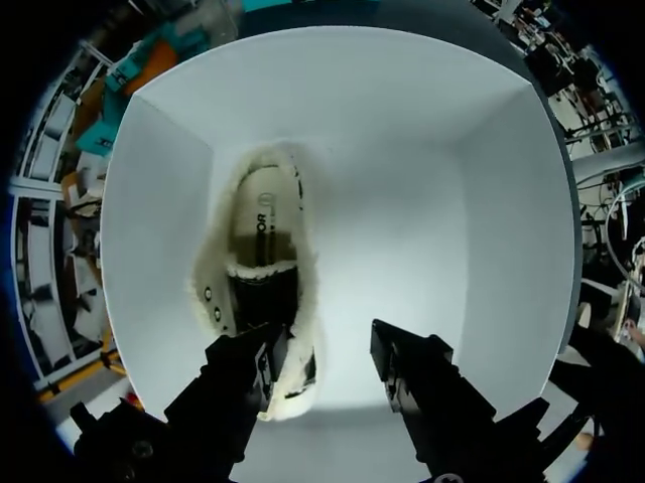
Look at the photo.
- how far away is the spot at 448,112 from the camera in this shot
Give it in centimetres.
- 14.1 cm
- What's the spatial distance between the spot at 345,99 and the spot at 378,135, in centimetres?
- 7.2 cm
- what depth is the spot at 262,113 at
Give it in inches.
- 6.0 in
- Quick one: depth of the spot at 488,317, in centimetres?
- 16.5 cm
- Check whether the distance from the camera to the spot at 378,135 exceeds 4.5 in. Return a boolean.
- true
